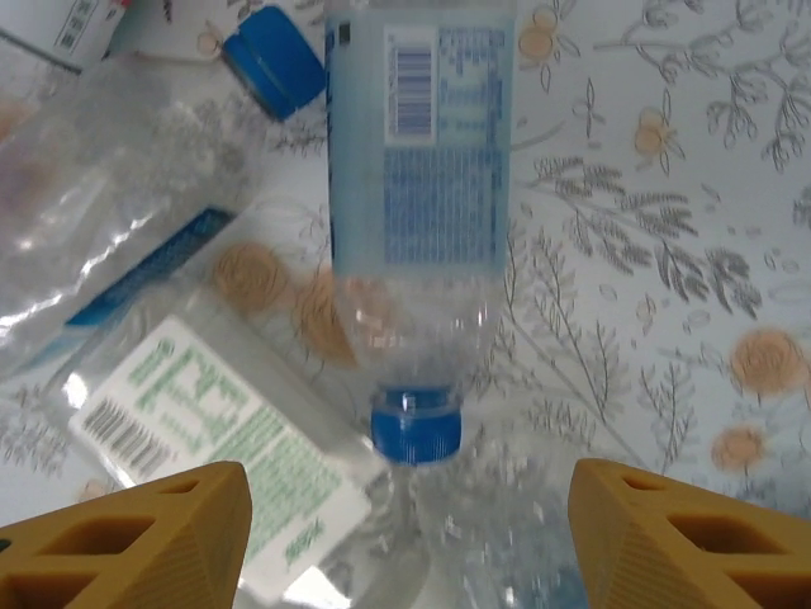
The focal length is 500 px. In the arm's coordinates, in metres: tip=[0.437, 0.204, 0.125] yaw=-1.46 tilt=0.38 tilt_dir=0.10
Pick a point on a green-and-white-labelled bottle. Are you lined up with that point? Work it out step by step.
Green-and-white-labelled bottle: at (210, 439)
Where the gripper would land: (408, 386)
Offset right in the image ~ -0.064 m
Offset up in the image ~ -0.016 m
Image right, in the arm's axes = (cos(yaw), sin(yaw)) = (cos(-1.46), sin(-1.46)) = (0.111, -0.994)
Image up, in the arm's axes = (-sin(yaw), cos(yaw)) = (0.994, 0.111)
Move = offset right * image right + offset up * image up = -0.064 * (0.111, -0.994) + (-0.016) * (0.994, 0.111) = (-0.023, 0.062) m
Target = tip + move = (0.437, 0.204) + (-0.023, 0.062) = (0.414, 0.266) m
Length of the move = sqrt((-0.023)**2 + 0.062**2) = 0.066 m
Lined up (within 0.02 m)? 0.066 >= 0.02, so no
